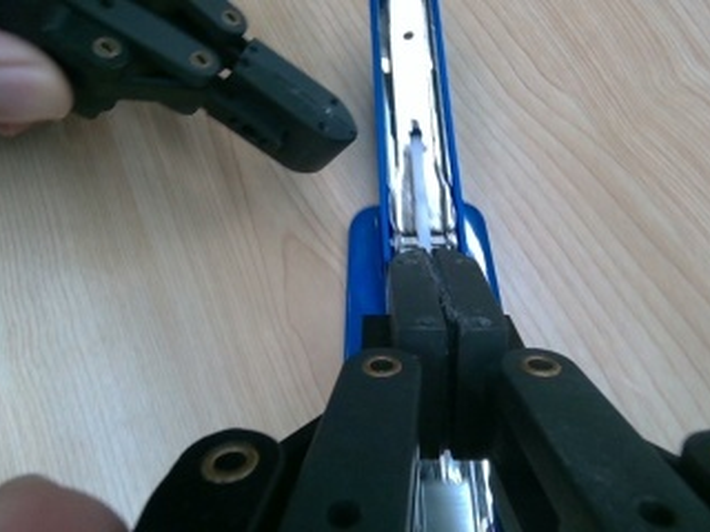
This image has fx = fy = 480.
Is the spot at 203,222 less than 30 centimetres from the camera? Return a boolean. true
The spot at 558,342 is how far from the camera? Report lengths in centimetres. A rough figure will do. around 16 centimetres
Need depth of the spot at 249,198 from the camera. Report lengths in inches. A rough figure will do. around 7 inches
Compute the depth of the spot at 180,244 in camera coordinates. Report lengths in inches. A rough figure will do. around 7 inches
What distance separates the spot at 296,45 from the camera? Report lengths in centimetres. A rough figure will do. around 22 centimetres
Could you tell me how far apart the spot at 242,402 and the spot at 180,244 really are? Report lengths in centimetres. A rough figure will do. around 6 centimetres
